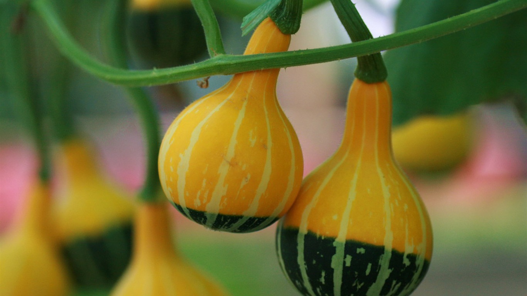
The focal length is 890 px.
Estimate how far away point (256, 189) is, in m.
0.458
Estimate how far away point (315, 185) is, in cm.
49.5
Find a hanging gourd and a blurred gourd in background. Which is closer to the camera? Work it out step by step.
Hanging gourd: at (235, 150), depth ≈ 45.5 cm
Blurred gourd in background: at (90, 218), depth ≈ 79.0 cm
Comparison: 45.5 < 79.0
Answer: hanging gourd
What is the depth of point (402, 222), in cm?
47.9
